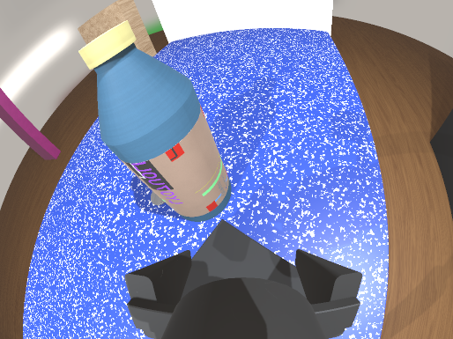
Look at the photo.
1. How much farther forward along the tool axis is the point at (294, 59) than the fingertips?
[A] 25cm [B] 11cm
A
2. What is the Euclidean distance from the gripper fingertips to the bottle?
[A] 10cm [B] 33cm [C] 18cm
A
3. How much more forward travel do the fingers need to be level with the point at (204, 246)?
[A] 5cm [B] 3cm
B
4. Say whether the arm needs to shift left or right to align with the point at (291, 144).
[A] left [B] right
B
